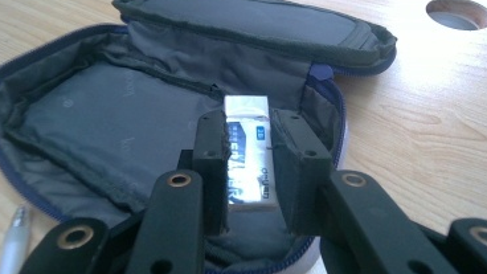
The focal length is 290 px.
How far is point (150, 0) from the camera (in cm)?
24.9
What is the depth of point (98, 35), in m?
0.229
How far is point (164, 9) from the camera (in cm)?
22.6
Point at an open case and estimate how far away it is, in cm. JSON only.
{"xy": [97, 123], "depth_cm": 19.8}
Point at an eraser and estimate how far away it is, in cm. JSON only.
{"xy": [248, 151], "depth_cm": 9.4}
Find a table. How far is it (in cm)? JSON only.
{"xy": [433, 123], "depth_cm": 18.5}
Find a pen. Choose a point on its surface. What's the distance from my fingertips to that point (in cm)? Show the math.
Where the fingertips would meet: pixel (247, 134), depth ≈ 11.2 cm
Pen: pixel (15, 240), depth ≈ 15.4 cm
Ahead = object depth − fingertip depth = 15.4 − 11.2 = 4.2 cm
Right of the fingertips ≈ -12.2 cm
Down from the fingertips ≈ 6.0 cm
Total distance = √(ahead² + right² + down²) = √(4.2² + (-12.2)² + 6.0²) = 14.2 cm
